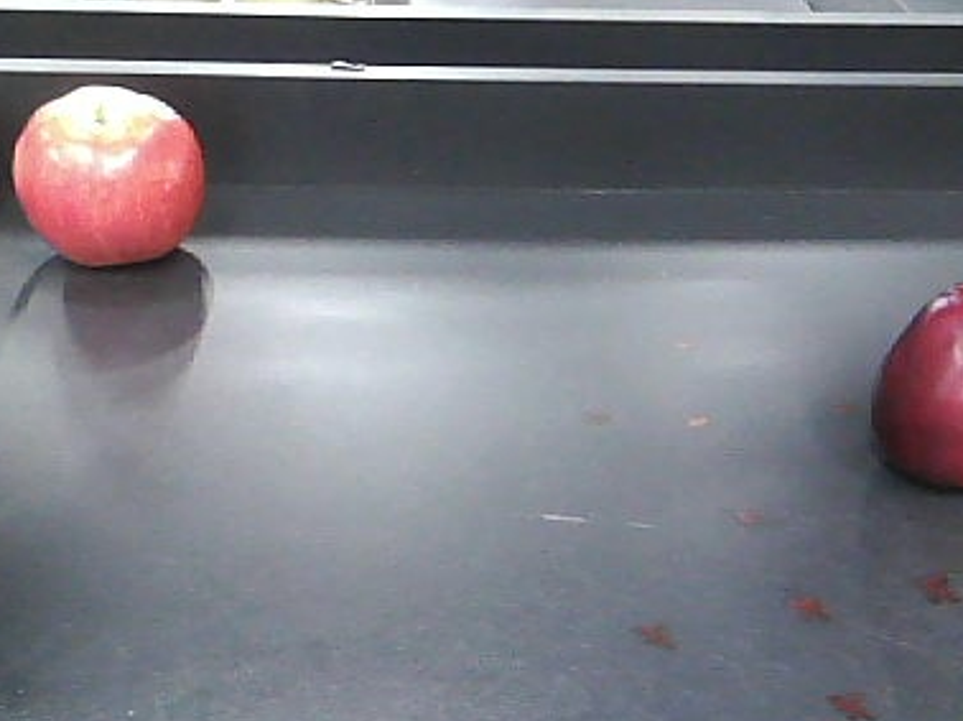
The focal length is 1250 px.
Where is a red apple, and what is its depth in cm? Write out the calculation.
Location: (108, 161)
Edge pixels: (14, 175), (202, 175)
Apparent size = 202 - 14 = 188 px
True size ≈ 9.8 cm
Distance from the camera = focal length * true size / apparent size = 1250 * 9.8 / 188 = 65.2 cm
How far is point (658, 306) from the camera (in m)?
0.707
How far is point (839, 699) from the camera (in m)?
0.457
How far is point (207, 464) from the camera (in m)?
0.566
